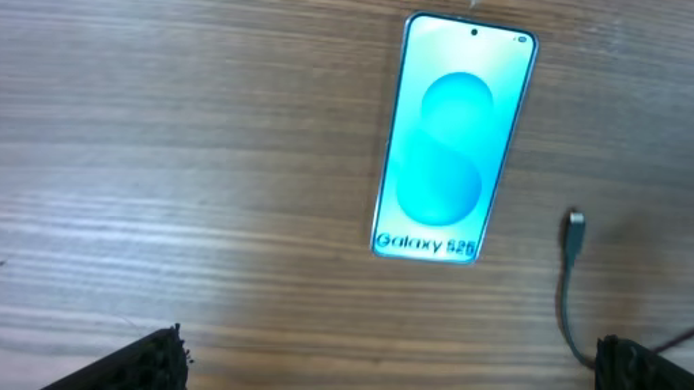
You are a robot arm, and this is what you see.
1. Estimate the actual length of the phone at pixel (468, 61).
14.3 cm
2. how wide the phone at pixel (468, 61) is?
6.9 cm
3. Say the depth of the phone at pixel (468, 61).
23.1 cm
